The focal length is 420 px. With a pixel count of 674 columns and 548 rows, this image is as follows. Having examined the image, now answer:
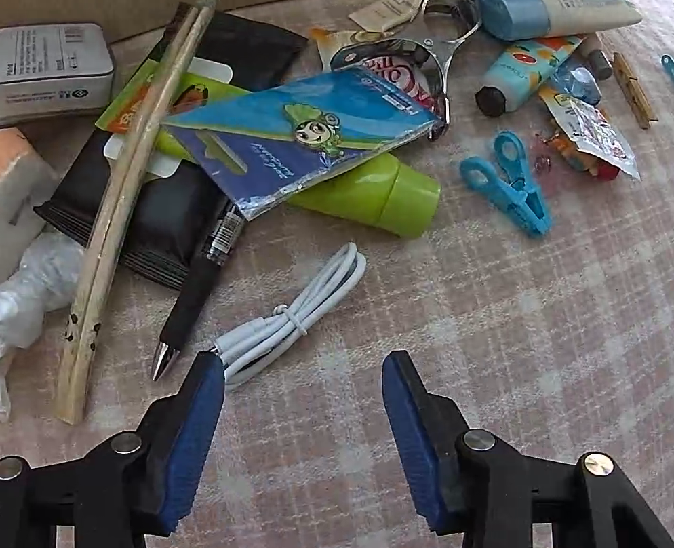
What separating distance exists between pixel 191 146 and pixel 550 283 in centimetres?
15.9

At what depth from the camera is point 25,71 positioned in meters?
0.130

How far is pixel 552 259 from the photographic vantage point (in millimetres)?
175

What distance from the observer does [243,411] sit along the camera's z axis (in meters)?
0.149

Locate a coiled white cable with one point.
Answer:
(292, 315)

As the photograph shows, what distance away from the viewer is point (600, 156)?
0.537 feet

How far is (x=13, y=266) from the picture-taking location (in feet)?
0.462

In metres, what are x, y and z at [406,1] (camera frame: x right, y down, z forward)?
(0.043, -0.156, 0.202)

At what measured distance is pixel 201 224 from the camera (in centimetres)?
15.9

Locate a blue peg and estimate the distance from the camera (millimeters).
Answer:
(509, 186), 180 millimeters

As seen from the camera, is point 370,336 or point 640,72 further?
point 640,72

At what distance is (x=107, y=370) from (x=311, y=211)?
0.107 meters

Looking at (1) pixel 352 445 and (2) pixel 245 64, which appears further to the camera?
(2) pixel 245 64

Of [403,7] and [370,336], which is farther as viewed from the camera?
[403,7]

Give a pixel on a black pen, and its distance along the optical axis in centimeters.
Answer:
(204, 281), 15.3 centimeters

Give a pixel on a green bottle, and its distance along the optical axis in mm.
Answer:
(380, 199), 153 mm

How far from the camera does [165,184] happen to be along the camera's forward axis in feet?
0.514

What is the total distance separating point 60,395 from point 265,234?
0.108 m

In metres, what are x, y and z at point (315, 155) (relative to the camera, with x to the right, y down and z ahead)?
(-0.007, -0.040, 0.139)

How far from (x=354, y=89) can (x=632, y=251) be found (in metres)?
0.165

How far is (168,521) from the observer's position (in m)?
0.062
